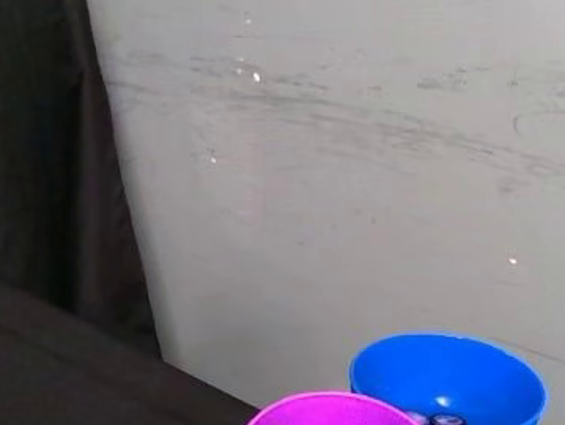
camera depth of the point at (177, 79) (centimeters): 81.6
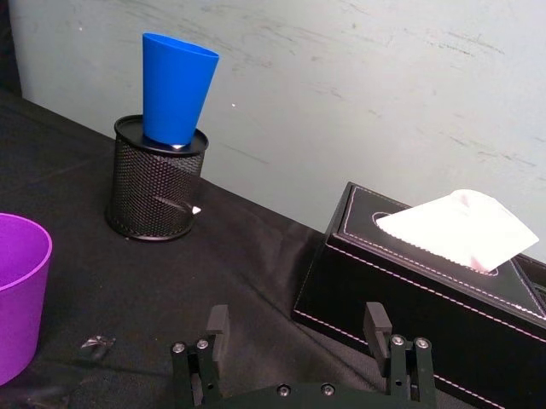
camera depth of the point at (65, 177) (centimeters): 37.0
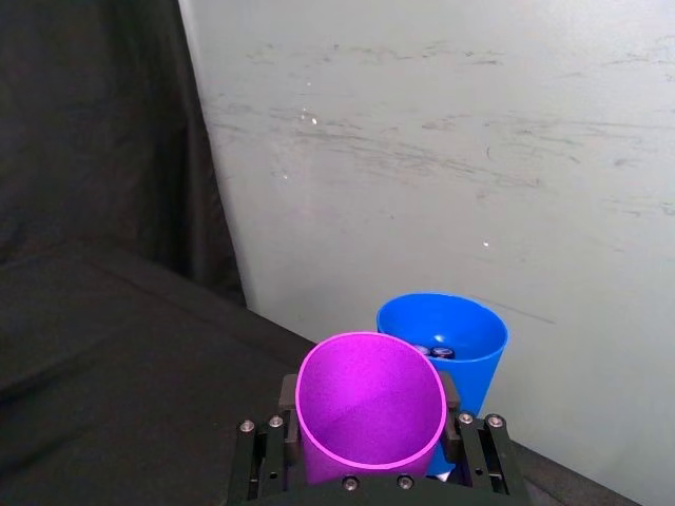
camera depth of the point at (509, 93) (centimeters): 48.8
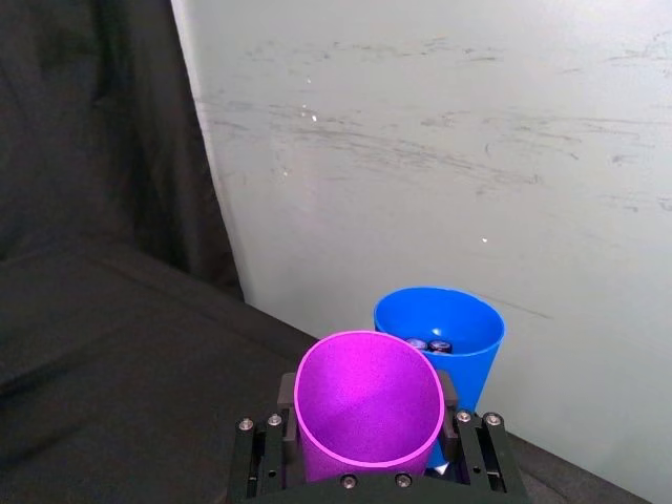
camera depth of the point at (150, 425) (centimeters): 36.7
